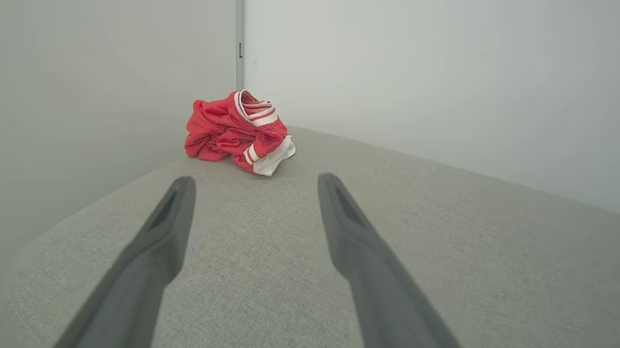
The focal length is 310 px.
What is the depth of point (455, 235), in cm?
32.3
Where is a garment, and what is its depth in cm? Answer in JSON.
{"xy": [235, 126], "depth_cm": 42.8}
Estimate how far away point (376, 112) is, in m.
0.710
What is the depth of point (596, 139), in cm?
51.2
